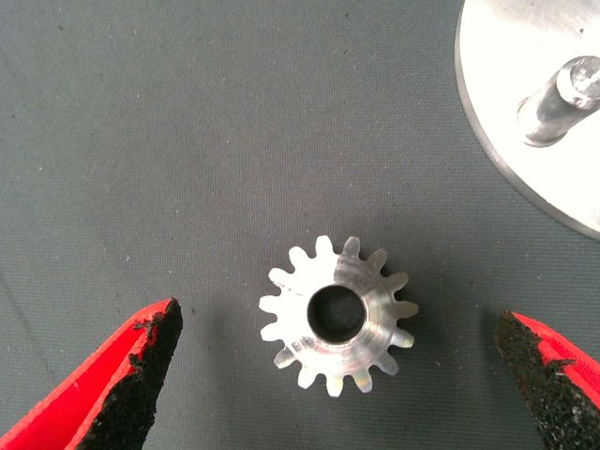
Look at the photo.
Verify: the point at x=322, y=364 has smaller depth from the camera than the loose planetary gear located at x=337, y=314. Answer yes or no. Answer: Yes
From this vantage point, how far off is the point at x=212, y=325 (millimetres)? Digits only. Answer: 121
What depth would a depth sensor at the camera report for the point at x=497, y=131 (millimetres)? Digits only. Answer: 113
